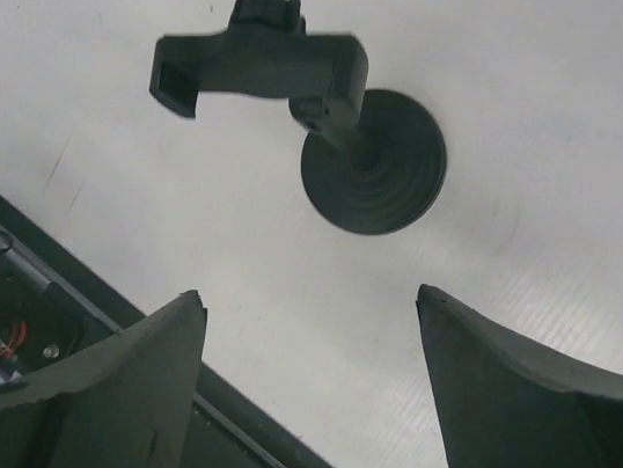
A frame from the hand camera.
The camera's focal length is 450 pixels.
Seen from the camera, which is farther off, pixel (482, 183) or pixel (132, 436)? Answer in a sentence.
It's pixel (482, 183).
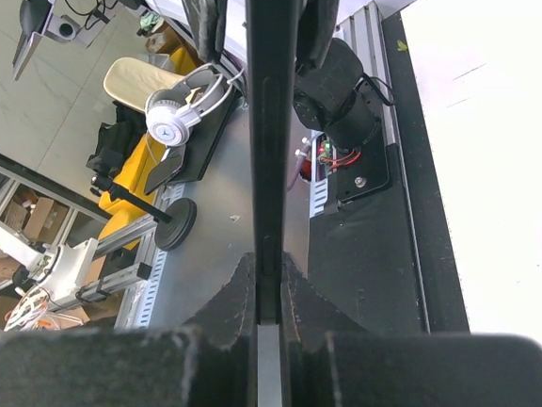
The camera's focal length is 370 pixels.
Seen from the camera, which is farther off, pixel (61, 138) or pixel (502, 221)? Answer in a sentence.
It's pixel (61, 138).
